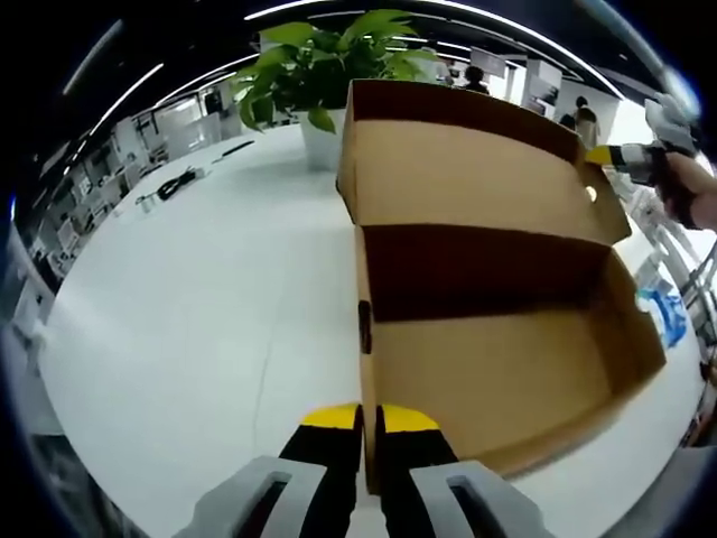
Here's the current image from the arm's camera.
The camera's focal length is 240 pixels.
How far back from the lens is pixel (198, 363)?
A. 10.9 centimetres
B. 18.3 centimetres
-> B.
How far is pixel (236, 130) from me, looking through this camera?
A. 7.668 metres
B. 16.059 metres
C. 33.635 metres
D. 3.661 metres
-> D.
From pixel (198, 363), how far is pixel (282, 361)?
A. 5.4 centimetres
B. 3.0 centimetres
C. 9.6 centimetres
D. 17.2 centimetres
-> C.
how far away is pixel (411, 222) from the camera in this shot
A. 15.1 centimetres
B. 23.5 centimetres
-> A.
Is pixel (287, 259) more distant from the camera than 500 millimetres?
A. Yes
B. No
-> B.
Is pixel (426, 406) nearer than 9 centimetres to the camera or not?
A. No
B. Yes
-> A.
